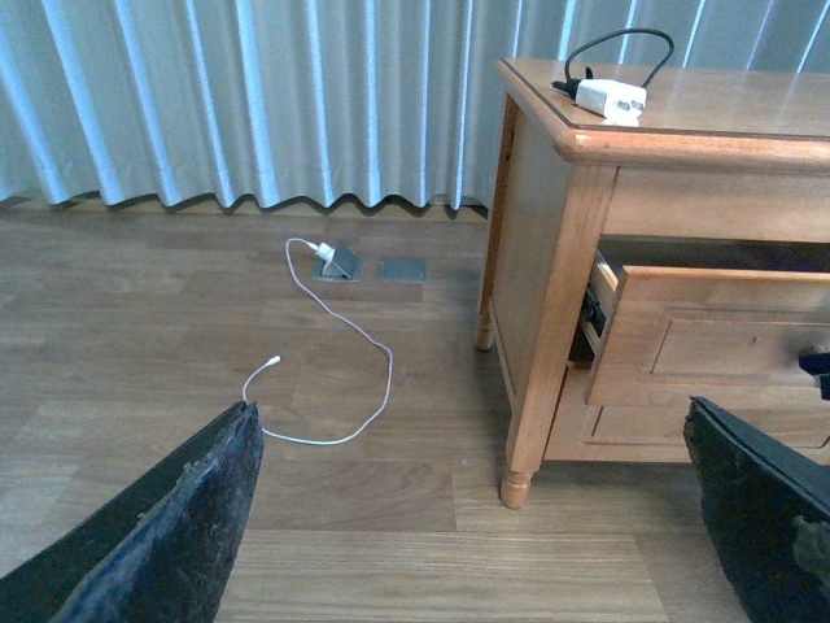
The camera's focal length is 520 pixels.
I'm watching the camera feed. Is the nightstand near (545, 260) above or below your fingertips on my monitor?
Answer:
Above.
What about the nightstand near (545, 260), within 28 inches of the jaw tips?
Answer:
Yes.
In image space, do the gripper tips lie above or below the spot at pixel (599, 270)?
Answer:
Below.
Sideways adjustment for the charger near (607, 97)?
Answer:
15.0 centimetres to the right.
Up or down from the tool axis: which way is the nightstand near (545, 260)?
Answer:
Down.
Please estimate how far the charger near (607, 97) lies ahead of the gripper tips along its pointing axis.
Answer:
Around 37.7 centimetres.
